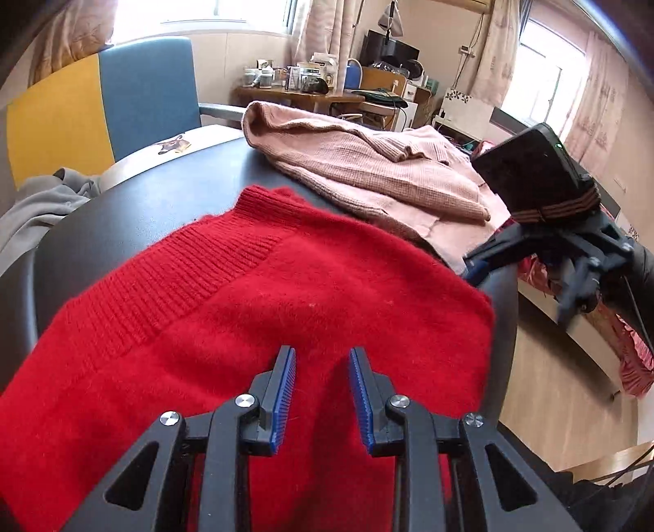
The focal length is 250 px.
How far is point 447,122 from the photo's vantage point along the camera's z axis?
200.4 cm

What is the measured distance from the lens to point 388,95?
53.72 inches

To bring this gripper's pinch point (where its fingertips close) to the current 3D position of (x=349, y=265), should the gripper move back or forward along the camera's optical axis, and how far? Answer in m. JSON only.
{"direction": "forward", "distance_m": 0.046}

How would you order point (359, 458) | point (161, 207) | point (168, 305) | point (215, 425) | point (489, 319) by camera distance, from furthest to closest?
point (161, 207) → point (489, 319) → point (168, 305) → point (359, 458) → point (215, 425)

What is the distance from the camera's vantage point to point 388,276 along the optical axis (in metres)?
0.17

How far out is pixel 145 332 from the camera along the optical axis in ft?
0.39

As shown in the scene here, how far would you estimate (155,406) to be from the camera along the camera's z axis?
92 mm

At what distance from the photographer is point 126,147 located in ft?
1.82

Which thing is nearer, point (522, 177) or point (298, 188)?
point (522, 177)

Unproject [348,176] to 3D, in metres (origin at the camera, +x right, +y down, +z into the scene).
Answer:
(0.036, -0.145, 0.314)

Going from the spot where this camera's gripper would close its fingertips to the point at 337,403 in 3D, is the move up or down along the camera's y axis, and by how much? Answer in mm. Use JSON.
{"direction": "down", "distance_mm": 24}

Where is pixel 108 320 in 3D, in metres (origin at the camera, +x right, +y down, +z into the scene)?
(-0.136, 0.023, 0.117)

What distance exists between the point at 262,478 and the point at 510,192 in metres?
0.27

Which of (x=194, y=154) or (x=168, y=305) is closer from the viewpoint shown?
(x=168, y=305)

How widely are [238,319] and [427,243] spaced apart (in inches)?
8.16

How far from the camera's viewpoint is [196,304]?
134mm

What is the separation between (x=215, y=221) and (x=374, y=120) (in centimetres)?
172.8

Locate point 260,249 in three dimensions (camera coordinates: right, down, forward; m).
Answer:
(-0.042, -0.025, 0.169)

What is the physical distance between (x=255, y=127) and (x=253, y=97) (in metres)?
1.00

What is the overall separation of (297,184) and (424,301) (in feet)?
0.78

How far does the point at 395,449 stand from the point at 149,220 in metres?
0.31

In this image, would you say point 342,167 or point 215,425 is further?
point 342,167

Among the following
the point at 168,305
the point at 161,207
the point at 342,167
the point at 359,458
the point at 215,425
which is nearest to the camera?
the point at 215,425

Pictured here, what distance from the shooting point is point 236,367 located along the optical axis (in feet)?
0.38

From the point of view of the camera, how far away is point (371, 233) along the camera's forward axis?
18.7 centimetres

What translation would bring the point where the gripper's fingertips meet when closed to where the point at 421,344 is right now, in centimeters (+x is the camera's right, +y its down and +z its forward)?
(6.3, 0.3, 1.6)

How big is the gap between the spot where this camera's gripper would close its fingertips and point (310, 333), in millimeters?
11
